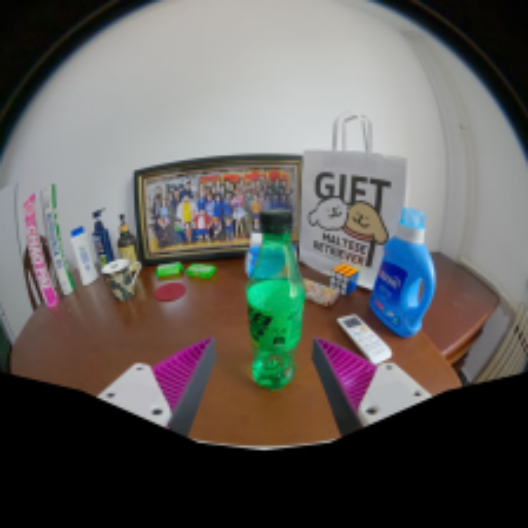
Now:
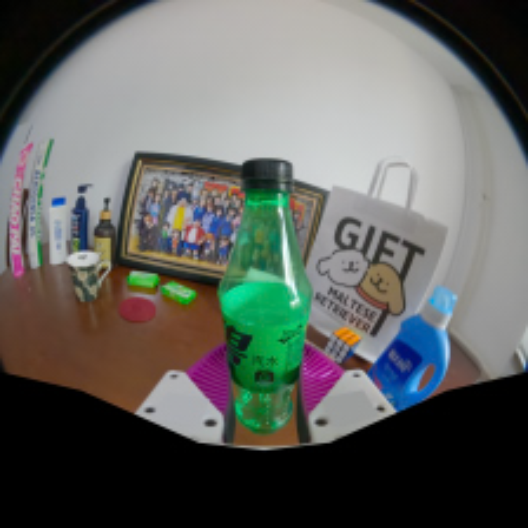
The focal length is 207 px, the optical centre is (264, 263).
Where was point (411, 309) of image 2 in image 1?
[391, 235]
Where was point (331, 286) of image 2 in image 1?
[323, 232]
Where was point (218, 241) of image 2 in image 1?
[223, 221]
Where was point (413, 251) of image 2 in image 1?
[381, 185]
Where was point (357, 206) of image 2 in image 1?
[326, 161]
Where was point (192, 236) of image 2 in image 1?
[201, 224]
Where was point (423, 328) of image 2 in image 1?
[401, 246]
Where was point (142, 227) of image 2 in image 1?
[157, 229]
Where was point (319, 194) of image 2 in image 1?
[297, 160]
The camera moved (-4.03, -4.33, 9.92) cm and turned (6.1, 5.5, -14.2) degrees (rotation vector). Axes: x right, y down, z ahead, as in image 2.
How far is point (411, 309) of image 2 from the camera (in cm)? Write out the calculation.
Match in image 1: (391, 235)
Lens distortion: too large to triangulate
Depth ≈ 33.7 cm
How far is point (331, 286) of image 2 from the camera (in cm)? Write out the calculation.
Match in image 1: (323, 232)
Lens distortion: small
Without the rotation = (323, 232) rotated by (-6.1, -5.5, 14.2) degrees = (305, 267)
Shift in x = 305 - 331 = -26 px
Pixels from centre = 305 - 264 = 41 px
Depth = (focal length · move right - pixels from centre · move ahead) / shift = (207 · (-4.03) - 41 · 9.92) / (-26) = (-834.21 - 406.72) / (-26) = -1240.93 / (-26) = 47.7 cm
